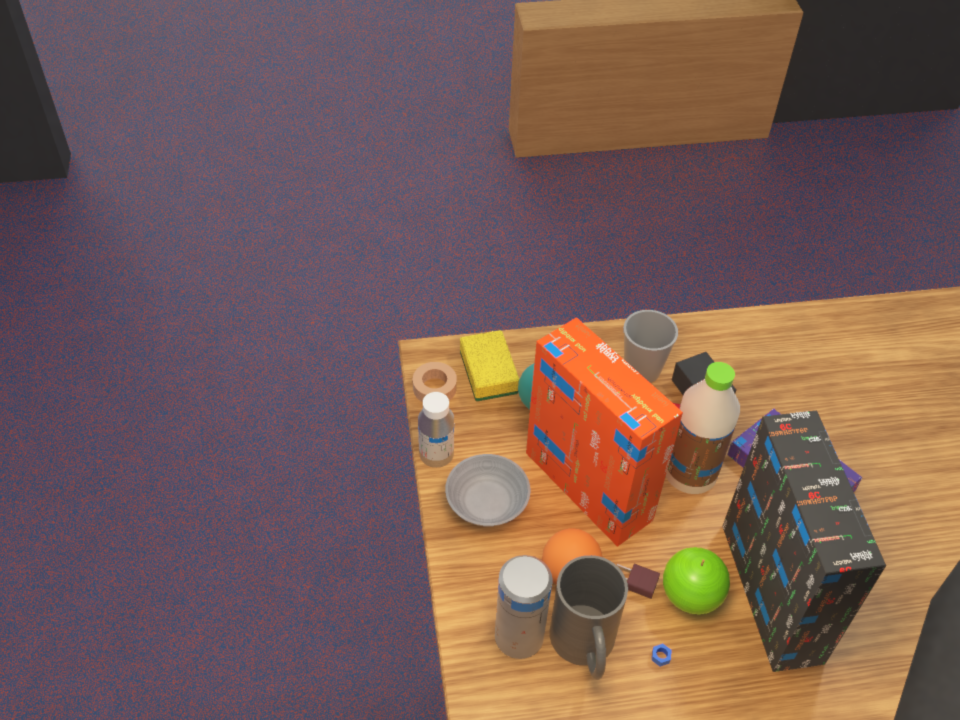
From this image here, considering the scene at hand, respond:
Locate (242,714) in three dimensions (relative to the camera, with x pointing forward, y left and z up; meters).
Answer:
(2.055, 0.452, -0.675)

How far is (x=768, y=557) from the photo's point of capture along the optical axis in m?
1.123

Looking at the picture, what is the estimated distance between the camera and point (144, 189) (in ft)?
9.880

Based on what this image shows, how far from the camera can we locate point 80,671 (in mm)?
2103

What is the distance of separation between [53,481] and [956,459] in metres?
1.862

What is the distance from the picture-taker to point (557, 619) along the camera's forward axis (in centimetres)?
111.1

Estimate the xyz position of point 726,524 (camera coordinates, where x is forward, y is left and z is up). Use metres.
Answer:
(1.245, -0.284, -0.190)

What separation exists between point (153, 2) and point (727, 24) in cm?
192.3

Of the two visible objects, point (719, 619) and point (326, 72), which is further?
point (326, 72)

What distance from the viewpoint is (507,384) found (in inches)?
53.55

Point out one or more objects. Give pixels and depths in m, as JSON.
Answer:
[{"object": "bowl", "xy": [487, 489], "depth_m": 1.283}]

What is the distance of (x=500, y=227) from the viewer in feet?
9.657

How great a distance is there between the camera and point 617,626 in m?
1.110

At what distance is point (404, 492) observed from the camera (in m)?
2.386

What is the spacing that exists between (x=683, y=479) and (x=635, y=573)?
13.8 cm

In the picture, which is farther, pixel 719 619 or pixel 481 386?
pixel 481 386

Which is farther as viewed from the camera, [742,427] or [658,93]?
[658,93]

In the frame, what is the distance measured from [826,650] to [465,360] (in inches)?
21.80
